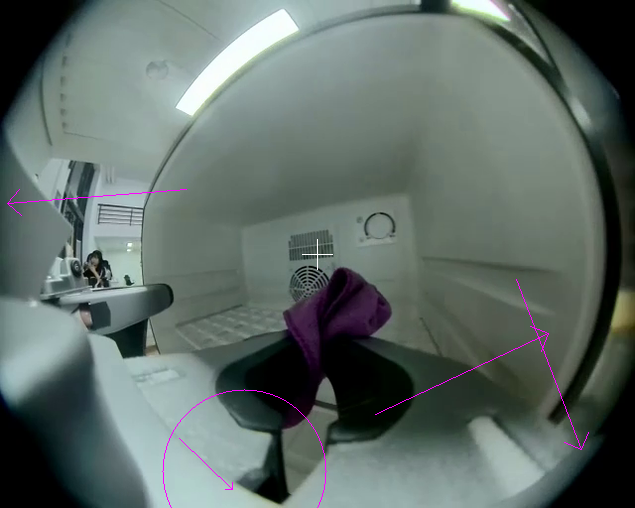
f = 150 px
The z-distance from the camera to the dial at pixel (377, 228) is 21.2 centimetres.
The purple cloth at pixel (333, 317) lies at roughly 8.9 centimetres from the camera.
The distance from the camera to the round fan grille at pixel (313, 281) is 24.9 centimetres.
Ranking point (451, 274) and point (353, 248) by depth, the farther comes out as point (353, 248).
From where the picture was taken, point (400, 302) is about 19.9 centimetres away.
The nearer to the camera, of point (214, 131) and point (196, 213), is point (214, 131).
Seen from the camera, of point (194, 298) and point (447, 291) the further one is point (194, 298).
